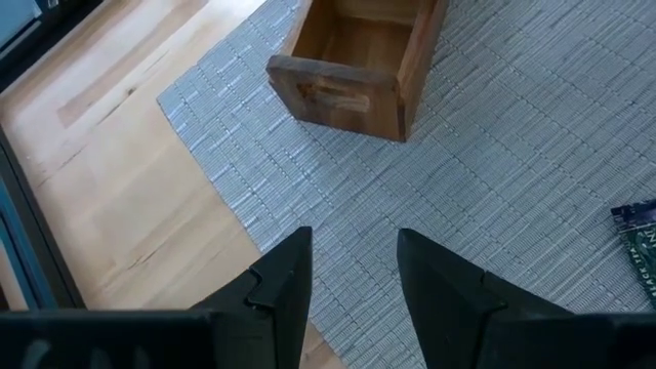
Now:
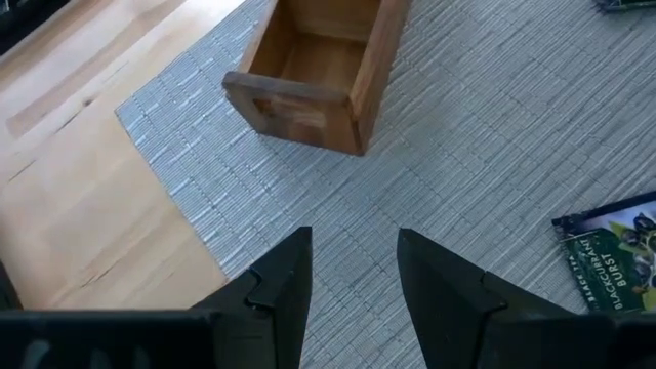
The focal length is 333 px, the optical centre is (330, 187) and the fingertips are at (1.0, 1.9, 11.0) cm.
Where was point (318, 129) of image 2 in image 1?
[360, 114]
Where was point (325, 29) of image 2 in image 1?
[365, 11]
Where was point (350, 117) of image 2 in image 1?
[397, 101]
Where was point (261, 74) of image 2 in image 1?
[306, 57]
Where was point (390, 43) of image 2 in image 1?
[434, 25]
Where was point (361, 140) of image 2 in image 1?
[405, 126]
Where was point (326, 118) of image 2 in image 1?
[370, 102]
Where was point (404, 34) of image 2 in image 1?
[448, 15]
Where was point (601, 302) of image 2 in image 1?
out of view
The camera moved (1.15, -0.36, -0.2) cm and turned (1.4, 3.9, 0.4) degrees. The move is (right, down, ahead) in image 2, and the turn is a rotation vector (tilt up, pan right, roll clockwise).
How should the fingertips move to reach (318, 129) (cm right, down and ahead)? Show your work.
Same point in image 1: (360, 114)
Lens distortion: small
Without the rotation = (360, 114) rotated by (-1.4, -3.9, -0.4) degrees = (337, 123)
Shift in x = 337 - 318 = 19 px
Pixels from centre = 337 - 330 = 7 px
Depth = (focal length * move right - pixels from centre * move ahead) / shift = (333 * 1.15 - 7 * (-0.2)) / 19 = (382.95 - (-1.4)) / 19 = 384.35 / 19 = 20.2 cm
Right of the camera = (x - centre x) * depth / focal length = (318 - 330) * 20.2 / 333 = -0.7 cm
Down from the camera = (y - centre y) * depth / focal length = (129 - 187) * 20.2 / 333 = -3.5 cm
From the fingertips = (right, down, depth) - fingertips = (-0.7, -3.5, 20.2) - (1.0, 1.9, 11.0) = (-1.7, -5.4, 9.2) cm
Would the fingertips close on that exact spot? no
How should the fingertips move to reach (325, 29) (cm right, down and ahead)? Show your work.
Same point in image 1: (365, 11)
Lens distortion: small
Without the rotation = (365, 11) rotated by (-1.4, -3.9, -0.4) degrees = (341, 22)
Shift in x = 341 - 325 = 16 px
Pixels from centre = 341 - 330 = 11 px
Depth = (focal length * move right - pixels from centre * move ahead) / shift = (333 * 1.15 - 11 * (-0.2)) / 16 = (382.95 - (-2.2)) / 16 = 385.15 / 16 = 24.1 cm
Right of the camera = (x - centre x) * depth / focal length = (325 - 330) * 24.1 / 333 = -0.4 cm
Down from the camera = (y - centre y) * depth / focal length = (29 - 187) * 24.1 / 333 = -11.4 cm
From the fingertips = (right, down, depth) - fingertips = (-0.4, -11.4, 24.1) - (1.0, 1.9, 11.0) = (-1.4, -13.3, 13.1) cm
Would the fingertips close on that exact spot? no
